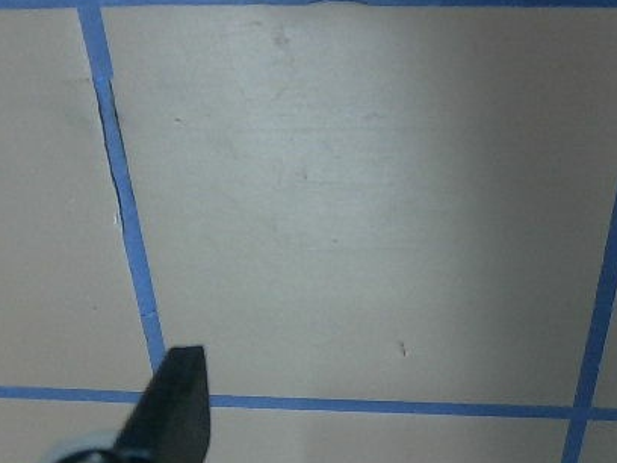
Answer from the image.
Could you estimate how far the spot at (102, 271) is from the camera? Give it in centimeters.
38.0

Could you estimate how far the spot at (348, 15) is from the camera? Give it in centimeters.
28.8

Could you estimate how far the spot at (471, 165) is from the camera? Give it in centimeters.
31.9

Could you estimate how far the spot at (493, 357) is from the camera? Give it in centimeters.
38.1

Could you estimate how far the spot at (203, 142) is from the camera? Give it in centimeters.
33.0

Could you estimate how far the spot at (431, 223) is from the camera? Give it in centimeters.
33.8

